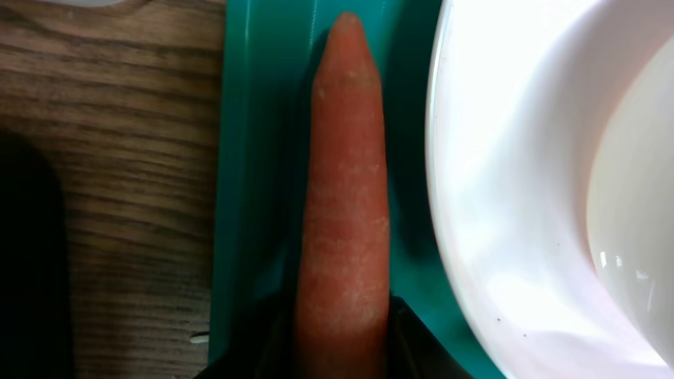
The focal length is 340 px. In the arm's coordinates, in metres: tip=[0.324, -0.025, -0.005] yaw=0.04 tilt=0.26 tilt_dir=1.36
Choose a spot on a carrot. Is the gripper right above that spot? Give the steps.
Carrot: at (342, 282)
Going straight down, the gripper lands at: (334, 311)
Offset right in the image ~ 0.000 m
Offset up in the image ~ 0.019 m
Image right, in the arm's axes = (cos(yaw), sin(yaw)) = (cos(0.04), sin(0.04)) = (0.999, 0.040)
Image up, in the arm's axes = (-sin(yaw), cos(yaw)) = (-0.040, 0.999)
Move = offset right * image right + offset up * image up = 0.000 * (0.999, 0.040) + 0.019 * (-0.040, 0.999) = (-0.001, 0.019) m
New position = tip + move = (0.324, -0.025) + (-0.001, 0.019) = (0.323, -0.006) m
Distance to move = sqrt((-0.001)**2 + 0.019**2) = 0.019 m
Lined up (within 0.02 m)? 0.019 < 0.02, so yes
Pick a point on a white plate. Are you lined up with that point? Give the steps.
White plate: at (541, 59)
Going straight down, the gripper lands at: (334, 311)
Offset right in the image ~ 0.049 m
Offset up in the image ~ 0.067 m
Image right, in the arm's axes = (cos(yaw), sin(yaw)) = (cos(0.04), sin(0.04)) = (0.999, 0.040)
Image up, in the arm's axes = (-sin(yaw), cos(yaw)) = (-0.040, 0.999)
Move = offset right * image right + offset up * image up = 0.049 * (0.999, 0.040) + 0.067 * (-0.040, 0.999) = (0.046, 0.069) m
New position = tip + move = (0.324, -0.025) + (0.046, 0.069) = (0.370, 0.044) m
Distance to move = sqrt(0.046**2 + 0.069**2) = 0.083 m
Lined up (within 0.02 m)? 0.083 >= 0.02, so no
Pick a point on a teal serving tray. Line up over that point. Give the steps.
Teal serving tray: at (277, 30)
Going straight down, the gripper lands at: (334, 311)
Offset right in the image ~ -0.013 m
Offset up in the image ~ 0.071 m
Image right, in the arm's axes = (cos(yaw), sin(yaw)) = (cos(0.04), sin(0.04)) = (0.999, 0.040)
Image up, in the arm's axes = (-sin(yaw), cos(yaw)) = (-0.040, 0.999)
Move = offset right * image right + offset up * image up = -0.013 * (0.999, 0.040) + 0.071 * (-0.040, 0.999) = (-0.016, 0.070) m
New position = tip + move = (0.324, -0.025) + (-0.016, 0.070) = (0.308, 0.045) m
Distance to move = sqrt((-0.016)**2 + 0.070**2) = 0.072 m
Lined up already (within 0.02 m)? 0.072 >= 0.02, so no
